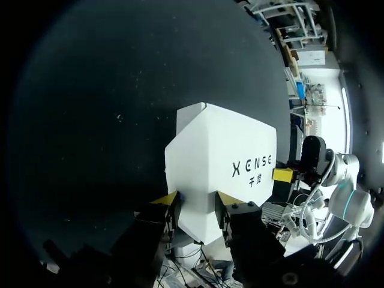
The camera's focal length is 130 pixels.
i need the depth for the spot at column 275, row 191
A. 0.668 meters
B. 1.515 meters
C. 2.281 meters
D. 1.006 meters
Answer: D
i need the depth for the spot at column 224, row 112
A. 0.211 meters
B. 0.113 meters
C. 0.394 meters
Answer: B
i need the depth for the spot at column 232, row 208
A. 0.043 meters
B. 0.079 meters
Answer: B
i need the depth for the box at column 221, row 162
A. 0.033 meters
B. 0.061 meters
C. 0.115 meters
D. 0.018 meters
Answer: C
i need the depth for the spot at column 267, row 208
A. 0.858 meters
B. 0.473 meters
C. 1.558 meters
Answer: C
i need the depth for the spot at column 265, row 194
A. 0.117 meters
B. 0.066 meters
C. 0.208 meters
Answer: C
